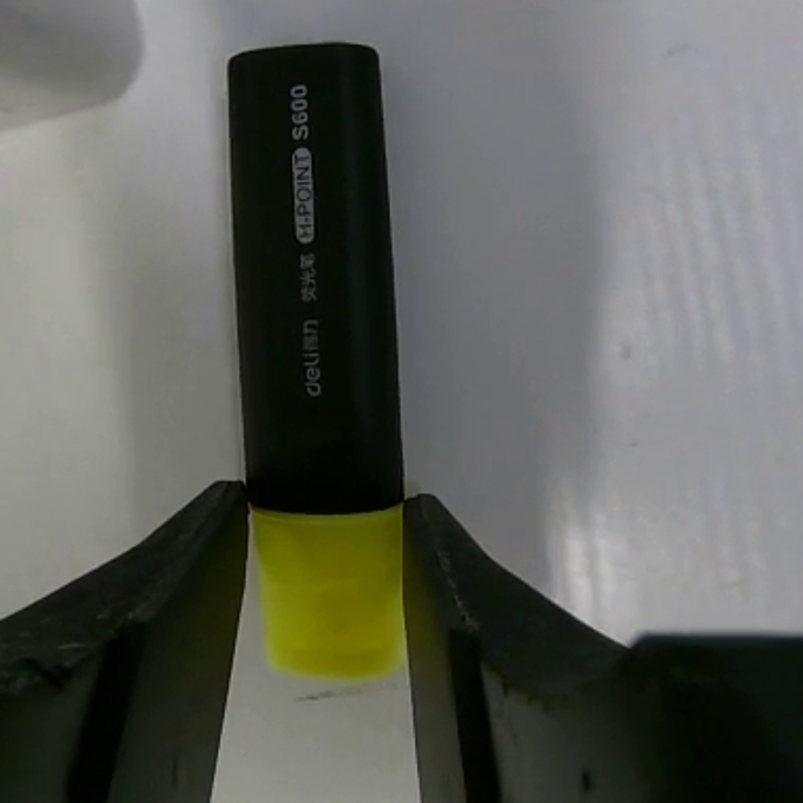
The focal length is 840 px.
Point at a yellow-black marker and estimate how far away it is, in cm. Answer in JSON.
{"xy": [306, 111], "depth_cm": 12.7}
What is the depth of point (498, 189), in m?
0.134
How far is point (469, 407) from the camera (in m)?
0.144
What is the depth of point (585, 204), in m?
0.133
